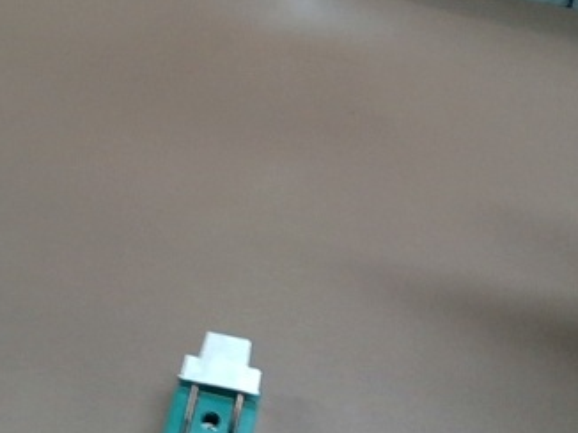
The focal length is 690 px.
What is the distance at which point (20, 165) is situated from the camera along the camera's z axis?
432mm

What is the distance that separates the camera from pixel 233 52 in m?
0.514

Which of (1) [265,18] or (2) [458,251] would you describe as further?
(1) [265,18]

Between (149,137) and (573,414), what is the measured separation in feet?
1.019

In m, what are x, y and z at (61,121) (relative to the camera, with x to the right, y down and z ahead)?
(-0.154, -0.064, 0.456)

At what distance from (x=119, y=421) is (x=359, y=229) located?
191mm

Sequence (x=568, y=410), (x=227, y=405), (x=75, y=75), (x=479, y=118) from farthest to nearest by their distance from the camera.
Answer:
1. (x=479, y=118)
2. (x=75, y=75)
3. (x=568, y=410)
4. (x=227, y=405)

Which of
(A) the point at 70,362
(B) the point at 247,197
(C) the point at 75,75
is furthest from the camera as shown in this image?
(C) the point at 75,75

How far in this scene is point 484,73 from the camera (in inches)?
21.31

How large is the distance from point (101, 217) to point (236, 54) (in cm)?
17.0

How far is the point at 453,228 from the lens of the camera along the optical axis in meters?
0.457

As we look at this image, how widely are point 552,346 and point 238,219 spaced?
205 mm

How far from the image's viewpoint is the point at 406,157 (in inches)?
19.06

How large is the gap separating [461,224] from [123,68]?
10.16 inches

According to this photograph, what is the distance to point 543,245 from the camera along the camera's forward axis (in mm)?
460

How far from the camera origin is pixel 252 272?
415mm

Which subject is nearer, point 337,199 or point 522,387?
point 522,387

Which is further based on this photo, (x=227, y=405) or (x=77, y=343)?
(x=77, y=343)

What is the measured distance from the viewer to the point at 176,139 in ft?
1.517

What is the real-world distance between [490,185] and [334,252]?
0.127m

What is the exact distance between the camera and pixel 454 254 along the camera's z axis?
446mm

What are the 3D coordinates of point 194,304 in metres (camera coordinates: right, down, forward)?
(-0.056, 0.052, 0.398)

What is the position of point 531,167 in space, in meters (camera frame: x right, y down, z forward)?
(0.167, -0.033, 0.496)
